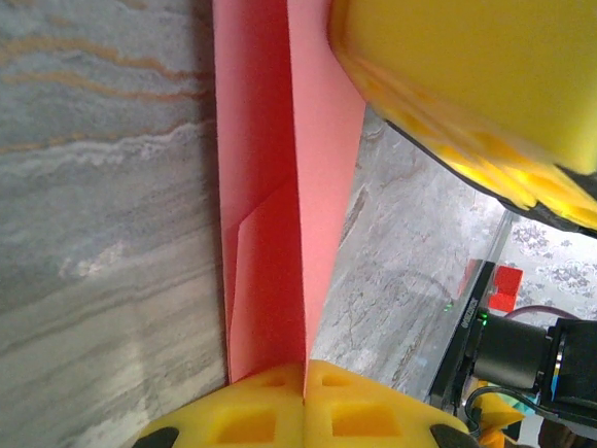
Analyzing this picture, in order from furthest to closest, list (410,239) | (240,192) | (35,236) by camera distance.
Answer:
(410,239) > (240,192) > (35,236)

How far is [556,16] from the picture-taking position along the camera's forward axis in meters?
0.05

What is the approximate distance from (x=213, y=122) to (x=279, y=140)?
12 mm

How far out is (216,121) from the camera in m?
0.06

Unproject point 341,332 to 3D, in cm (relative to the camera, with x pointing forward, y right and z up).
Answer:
(12.5, 1.3, -3.4)

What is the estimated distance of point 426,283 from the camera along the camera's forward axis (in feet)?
0.70

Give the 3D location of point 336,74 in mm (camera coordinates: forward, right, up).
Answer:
(73, 7, 27)

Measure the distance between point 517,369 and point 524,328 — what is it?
0.126 feet

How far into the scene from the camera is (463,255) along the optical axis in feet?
0.98

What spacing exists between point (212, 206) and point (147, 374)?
0.092ft

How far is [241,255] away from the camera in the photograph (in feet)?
0.24

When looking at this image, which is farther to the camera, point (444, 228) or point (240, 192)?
point (444, 228)

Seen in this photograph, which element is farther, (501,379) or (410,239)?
(501,379)

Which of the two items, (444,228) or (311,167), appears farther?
(444,228)

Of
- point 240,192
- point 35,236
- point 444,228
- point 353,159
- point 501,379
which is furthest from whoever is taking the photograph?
point 501,379

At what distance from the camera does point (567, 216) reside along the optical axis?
0.261ft

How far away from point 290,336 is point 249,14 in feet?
0.20

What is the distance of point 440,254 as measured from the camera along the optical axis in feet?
0.74

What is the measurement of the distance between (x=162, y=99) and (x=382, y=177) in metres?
0.09

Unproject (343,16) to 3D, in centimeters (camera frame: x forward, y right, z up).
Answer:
(6.2, 0.7, 3.2)

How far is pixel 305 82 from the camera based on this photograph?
0.07 metres

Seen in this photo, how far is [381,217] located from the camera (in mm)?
135

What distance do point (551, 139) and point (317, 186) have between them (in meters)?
0.04
